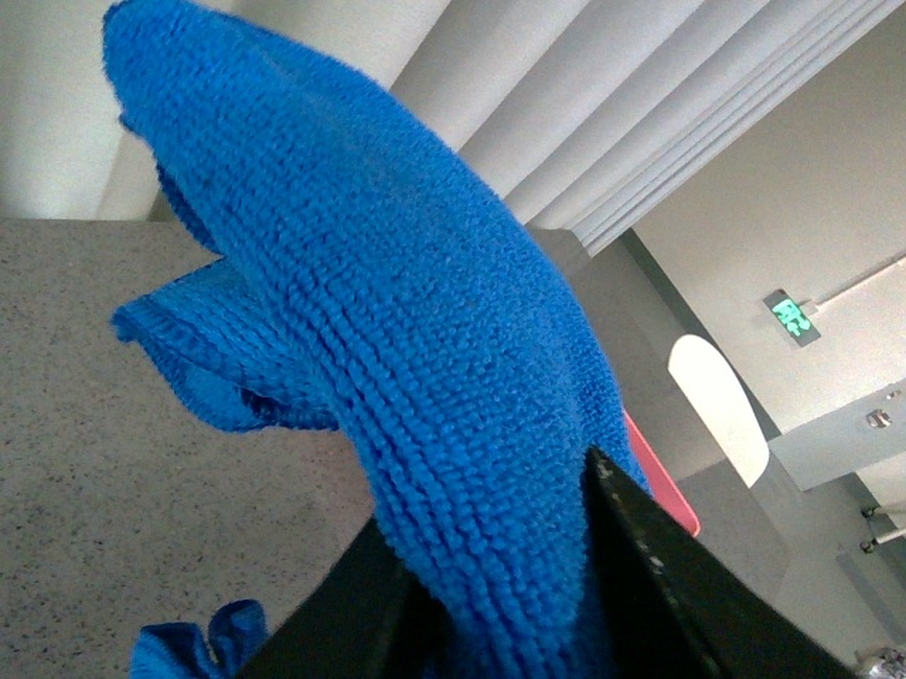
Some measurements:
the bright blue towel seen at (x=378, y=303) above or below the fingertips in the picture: above
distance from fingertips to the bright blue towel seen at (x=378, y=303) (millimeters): 40
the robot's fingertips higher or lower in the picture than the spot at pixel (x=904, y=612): higher
